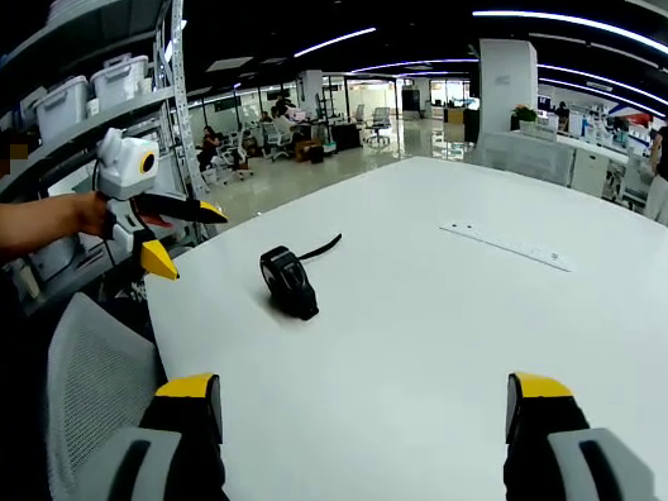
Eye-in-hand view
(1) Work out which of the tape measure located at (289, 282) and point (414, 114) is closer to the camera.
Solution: The tape measure located at (289, 282).
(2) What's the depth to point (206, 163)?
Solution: That's 4.19 m.
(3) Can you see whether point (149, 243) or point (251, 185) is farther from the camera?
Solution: My answer is point (251, 185).
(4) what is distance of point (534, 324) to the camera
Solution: Approximately 0.28 m.
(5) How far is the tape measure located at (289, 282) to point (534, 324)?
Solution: It's about 0.34 m.
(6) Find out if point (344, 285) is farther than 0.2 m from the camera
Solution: Yep
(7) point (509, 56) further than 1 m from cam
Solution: Yep
